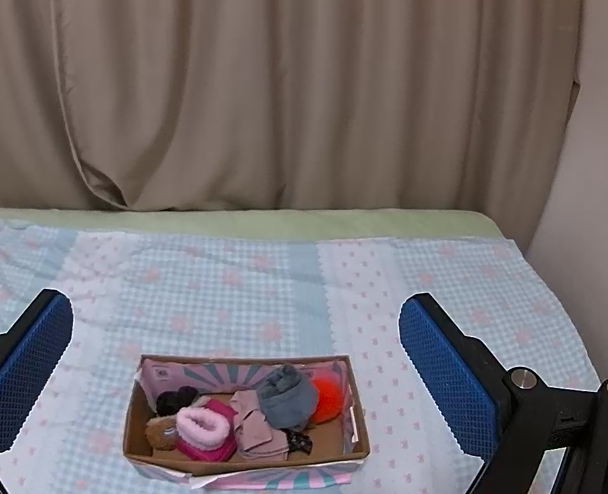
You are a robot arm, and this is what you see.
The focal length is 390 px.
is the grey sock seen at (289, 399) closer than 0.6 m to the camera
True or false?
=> True
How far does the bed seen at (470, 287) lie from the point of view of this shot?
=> About 79.0 cm.
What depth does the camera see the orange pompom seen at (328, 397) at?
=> Roughly 54.2 cm.
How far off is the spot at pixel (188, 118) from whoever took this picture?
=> 83.1 cm.
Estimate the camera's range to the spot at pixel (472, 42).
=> The depth is 80.0 cm.
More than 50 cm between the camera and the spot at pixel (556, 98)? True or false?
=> True
